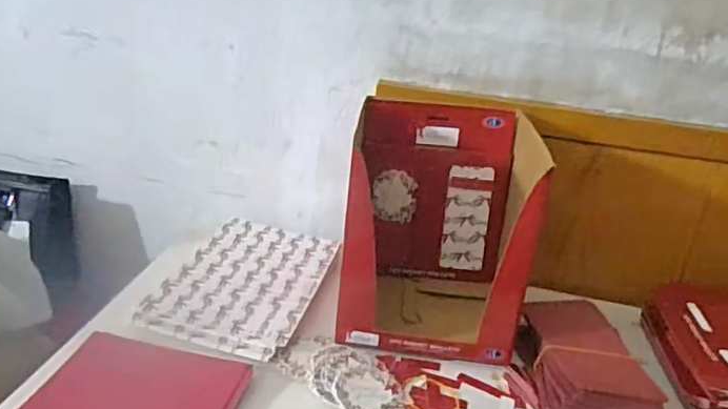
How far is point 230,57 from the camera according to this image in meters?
0.881

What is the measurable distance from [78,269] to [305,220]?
37.5 cm

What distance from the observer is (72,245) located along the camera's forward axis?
95.8cm

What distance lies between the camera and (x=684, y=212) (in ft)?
2.739

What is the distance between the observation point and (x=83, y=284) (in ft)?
3.129

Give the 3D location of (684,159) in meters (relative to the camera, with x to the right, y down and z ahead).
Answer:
(0.429, -0.061, 0.811)

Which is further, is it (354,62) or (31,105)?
(31,105)

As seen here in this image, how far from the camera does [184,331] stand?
66.4cm

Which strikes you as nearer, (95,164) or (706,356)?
(706,356)

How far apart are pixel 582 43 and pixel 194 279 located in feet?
1.926

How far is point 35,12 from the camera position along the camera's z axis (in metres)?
0.891

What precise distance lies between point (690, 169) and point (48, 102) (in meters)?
0.951

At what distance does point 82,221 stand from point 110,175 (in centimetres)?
8.6

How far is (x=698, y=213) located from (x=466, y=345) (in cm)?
40.3

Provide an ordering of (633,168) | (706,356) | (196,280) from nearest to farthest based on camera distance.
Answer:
1. (706,356)
2. (196,280)
3. (633,168)

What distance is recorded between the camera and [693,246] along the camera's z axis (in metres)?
0.846

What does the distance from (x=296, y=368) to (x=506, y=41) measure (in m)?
0.499

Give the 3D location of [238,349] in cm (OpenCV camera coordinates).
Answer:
(-13.6, 15.6, 64.8)

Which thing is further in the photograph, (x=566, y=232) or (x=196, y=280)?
(x=566, y=232)

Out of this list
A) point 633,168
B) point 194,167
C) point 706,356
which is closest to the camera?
point 706,356

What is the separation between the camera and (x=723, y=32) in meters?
0.769

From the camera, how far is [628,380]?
62.7 cm

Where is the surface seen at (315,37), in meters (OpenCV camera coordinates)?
(-0.069, -0.235, 0.842)
